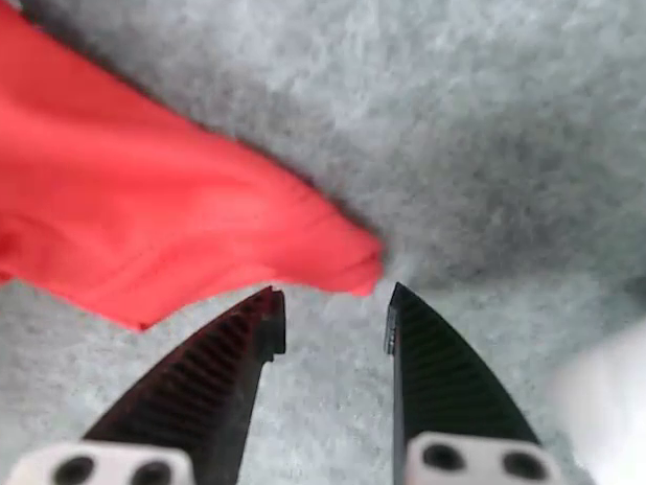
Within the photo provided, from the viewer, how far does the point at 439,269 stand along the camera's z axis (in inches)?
4.82

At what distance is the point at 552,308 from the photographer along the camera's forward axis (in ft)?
0.423

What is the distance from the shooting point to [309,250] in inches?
4.55

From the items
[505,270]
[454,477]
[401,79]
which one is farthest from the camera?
[505,270]

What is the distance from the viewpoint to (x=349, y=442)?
0.175 m

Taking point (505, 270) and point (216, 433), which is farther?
point (505, 270)

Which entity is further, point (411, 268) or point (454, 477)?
point (411, 268)

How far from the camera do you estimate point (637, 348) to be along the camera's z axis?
3.70 inches

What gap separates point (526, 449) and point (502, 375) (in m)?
0.075

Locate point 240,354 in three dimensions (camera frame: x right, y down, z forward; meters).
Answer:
(-0.018, 0.025, 0.105)

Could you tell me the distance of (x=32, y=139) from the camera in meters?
0.095

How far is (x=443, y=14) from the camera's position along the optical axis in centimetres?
8.6

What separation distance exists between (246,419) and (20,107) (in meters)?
0.079

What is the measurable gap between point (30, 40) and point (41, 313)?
86 millimetres

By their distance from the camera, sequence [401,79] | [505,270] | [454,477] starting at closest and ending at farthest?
[454,477] → [401,79] → [505,270]

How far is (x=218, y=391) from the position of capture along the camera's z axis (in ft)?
0.310

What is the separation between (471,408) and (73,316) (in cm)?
11.6

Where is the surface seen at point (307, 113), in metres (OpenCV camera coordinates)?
(-0.003, -0.027, 0.098)

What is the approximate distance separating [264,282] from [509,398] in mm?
66

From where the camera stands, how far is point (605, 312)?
12.8 centimetres

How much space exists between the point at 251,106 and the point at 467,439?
7.4cm

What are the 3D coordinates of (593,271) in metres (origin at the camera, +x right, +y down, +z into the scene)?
(0.067, 0.007, 0.120)

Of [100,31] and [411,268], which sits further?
[411,268]
